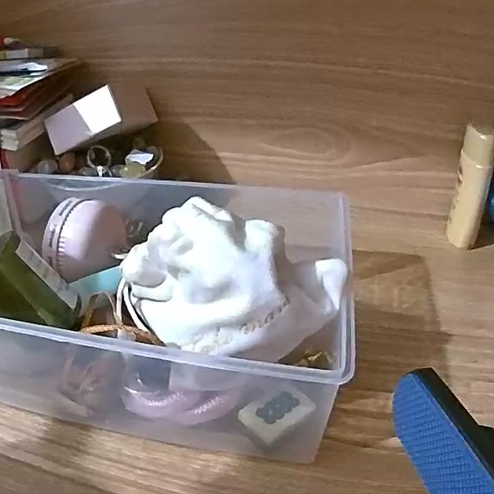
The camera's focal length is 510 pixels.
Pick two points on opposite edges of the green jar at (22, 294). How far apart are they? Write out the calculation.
True size ~ 3.4 cm
Opposite edges: (2, 316), (50, 266)
Size in the image = sqrt((50 - 2)**2 + (316 - 266)**2) = 69 px
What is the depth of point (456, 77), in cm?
35.5
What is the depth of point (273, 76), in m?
0.408
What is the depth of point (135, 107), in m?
0.419
